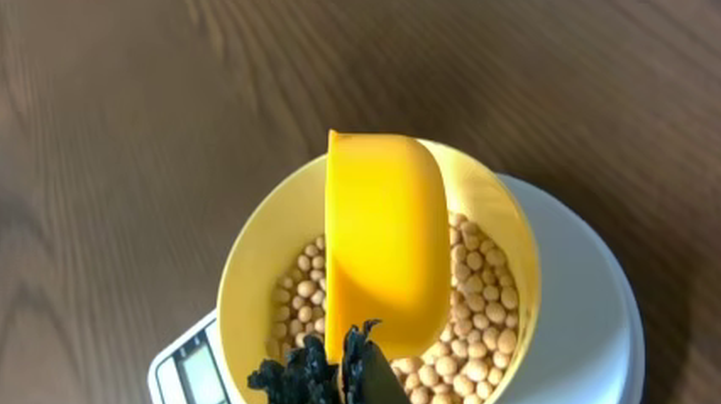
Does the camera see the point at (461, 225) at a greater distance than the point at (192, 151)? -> No
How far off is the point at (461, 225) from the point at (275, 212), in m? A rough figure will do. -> 0.08
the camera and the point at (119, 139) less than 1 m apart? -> Yes
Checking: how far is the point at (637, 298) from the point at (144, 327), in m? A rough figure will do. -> 0.26
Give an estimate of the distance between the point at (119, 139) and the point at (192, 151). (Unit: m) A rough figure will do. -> 0.08
